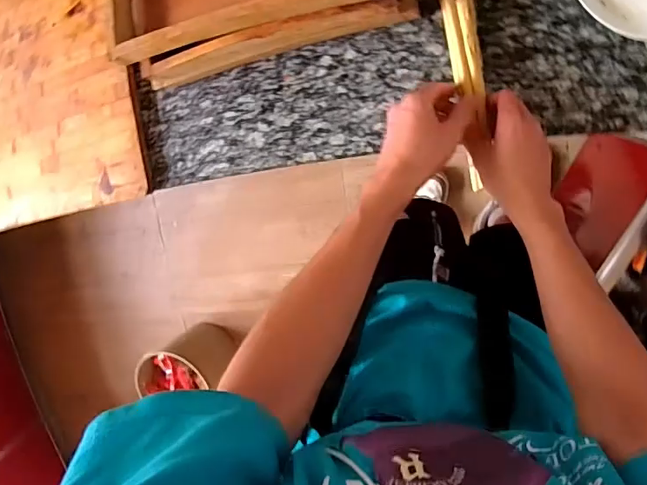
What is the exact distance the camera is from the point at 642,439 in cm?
31.0

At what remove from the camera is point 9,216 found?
30.25 inches

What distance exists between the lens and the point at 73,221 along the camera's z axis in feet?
5.181

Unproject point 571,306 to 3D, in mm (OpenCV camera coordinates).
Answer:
(200, 50, 397)

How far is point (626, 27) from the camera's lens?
0.499m

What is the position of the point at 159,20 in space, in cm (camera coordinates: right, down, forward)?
(-19.6, -25.8, 56.3)

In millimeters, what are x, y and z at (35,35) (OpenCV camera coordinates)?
(-439, -313, 673)

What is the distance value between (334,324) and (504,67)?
35.7cm

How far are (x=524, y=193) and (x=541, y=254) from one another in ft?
0.203

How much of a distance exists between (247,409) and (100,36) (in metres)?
0.560

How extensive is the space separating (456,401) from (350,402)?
89mm

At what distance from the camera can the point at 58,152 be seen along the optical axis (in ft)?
2.357

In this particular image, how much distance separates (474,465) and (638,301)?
104.1 centimetres

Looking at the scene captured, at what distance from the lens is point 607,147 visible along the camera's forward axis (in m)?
1.189

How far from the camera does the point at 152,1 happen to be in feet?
1.832

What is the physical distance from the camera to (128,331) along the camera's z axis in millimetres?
1713

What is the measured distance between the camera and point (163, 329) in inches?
64.91
